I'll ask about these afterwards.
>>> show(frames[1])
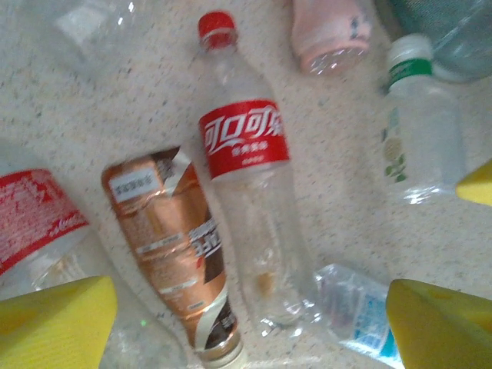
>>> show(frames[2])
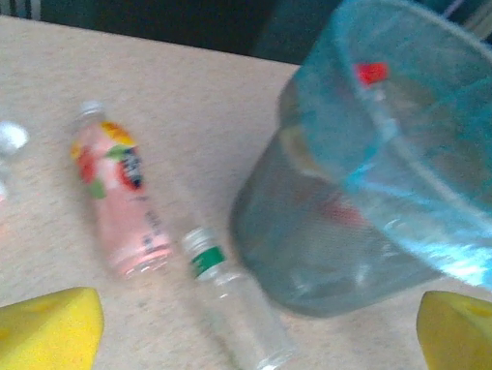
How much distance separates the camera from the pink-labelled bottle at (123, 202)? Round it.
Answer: 38 cm.
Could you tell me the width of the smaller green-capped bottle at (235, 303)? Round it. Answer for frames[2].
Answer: 6 cm.
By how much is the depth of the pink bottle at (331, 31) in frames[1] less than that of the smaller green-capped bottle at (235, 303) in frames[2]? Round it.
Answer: 13 cm.
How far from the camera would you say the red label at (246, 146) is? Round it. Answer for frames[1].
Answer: 20 cm.
